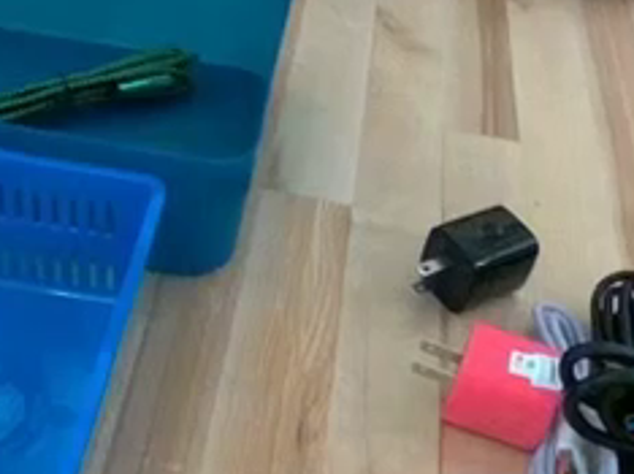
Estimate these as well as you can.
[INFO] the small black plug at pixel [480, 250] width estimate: 37 millimeters
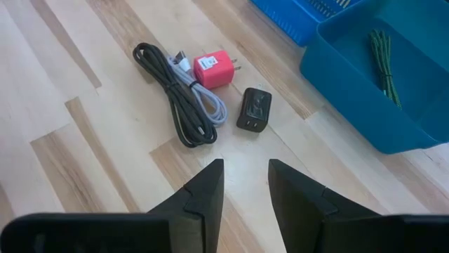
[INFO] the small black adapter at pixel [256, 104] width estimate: 31 millimeters
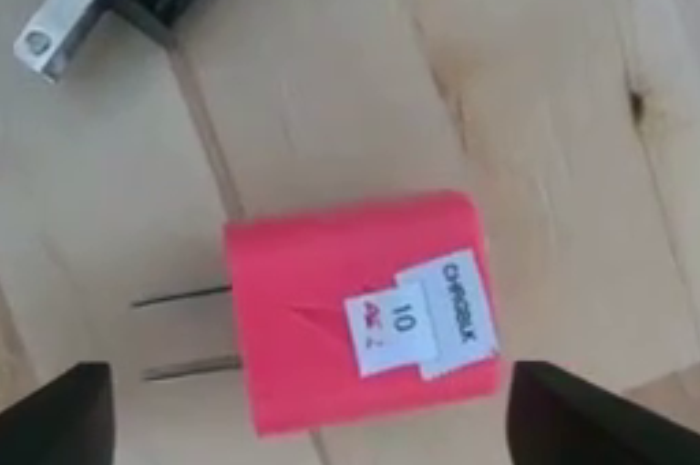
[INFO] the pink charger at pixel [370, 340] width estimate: 37 millimeters
